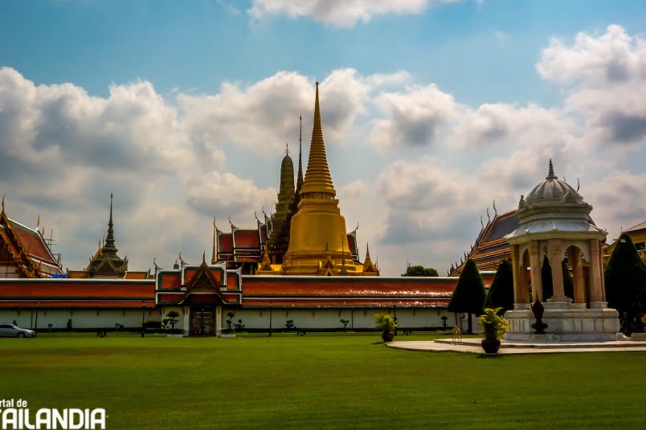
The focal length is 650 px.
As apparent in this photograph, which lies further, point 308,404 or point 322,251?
point 322,251

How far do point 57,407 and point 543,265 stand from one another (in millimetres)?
30798

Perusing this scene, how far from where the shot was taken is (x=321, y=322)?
4974 centimetres

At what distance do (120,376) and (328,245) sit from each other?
174ft

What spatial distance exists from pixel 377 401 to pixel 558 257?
714 inches

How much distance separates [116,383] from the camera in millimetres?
13320

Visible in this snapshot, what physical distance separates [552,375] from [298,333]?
105 feet

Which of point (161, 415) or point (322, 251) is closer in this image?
point (161, 415)

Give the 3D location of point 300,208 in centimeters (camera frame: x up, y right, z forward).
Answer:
(66, -252, 7180)

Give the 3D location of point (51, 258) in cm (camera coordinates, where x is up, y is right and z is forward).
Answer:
(-499, -3086, 7438)

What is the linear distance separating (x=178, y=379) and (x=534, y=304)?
1587 centimetres

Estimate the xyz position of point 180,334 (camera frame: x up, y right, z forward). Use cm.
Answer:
(-803, -953, 4372)

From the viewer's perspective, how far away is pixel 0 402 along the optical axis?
10.8 metres

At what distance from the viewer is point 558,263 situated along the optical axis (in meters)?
26.6

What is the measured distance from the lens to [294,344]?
29671mm

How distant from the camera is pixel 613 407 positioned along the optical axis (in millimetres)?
9949

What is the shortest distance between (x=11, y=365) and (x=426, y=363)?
1134cm

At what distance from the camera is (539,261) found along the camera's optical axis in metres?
27.2

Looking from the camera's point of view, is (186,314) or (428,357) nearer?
(428,357)

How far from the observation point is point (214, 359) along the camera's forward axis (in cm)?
2033

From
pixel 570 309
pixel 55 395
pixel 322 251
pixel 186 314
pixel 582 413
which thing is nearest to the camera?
pixel 582 413

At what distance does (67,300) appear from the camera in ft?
155

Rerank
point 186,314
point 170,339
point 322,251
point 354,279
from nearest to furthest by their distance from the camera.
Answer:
point 170,339, point 186,314, point 354,279, point 322,251
